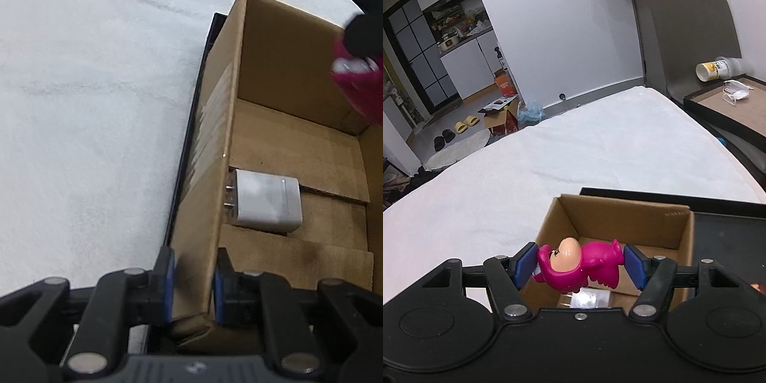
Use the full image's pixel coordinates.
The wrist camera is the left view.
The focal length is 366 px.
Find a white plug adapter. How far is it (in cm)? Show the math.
Pixel: (266, 205)
Edges: (260, 231), (269, 174)
Span in the image = sqrt((269 - 260)**2 + (231 - 174)**2) = 58 px
Real span ~ 3.7 cm
Depth = focal length * real span / span in the image = 366 * 3.7 / 58 = 23.3 cm
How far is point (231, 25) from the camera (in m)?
0.194
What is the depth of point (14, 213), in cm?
20.5
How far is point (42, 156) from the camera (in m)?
0.229
